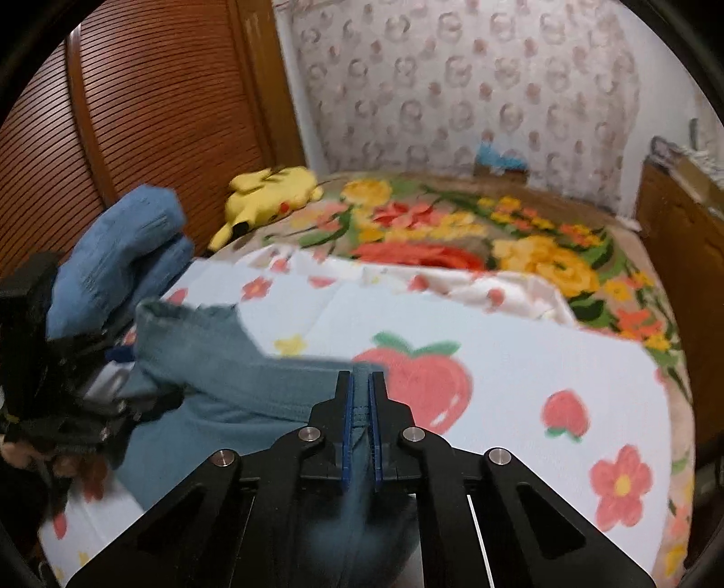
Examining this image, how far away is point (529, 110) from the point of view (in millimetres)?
1094

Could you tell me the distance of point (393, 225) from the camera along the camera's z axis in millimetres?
846

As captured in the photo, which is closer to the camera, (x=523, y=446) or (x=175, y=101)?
(x=523, y=446)

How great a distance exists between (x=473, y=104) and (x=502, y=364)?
1.751m

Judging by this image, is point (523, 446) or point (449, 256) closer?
point (523, 446)

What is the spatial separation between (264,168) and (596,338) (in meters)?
1.236

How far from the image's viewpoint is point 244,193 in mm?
850

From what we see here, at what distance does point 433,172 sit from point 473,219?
106.0 cm

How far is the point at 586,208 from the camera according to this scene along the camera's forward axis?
0.820m

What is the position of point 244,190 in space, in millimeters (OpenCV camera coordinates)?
(-382, -404, 846)

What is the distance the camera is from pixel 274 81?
138.3 cm

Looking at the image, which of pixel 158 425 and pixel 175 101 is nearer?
pixel 158 425

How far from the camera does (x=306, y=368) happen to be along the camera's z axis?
0.513 ft

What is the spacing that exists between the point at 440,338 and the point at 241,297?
18.0cm

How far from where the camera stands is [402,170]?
175.1 cm

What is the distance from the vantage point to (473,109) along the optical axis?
126.3 cm

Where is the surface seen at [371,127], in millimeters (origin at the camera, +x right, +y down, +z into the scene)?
(92, -1229, 1625)
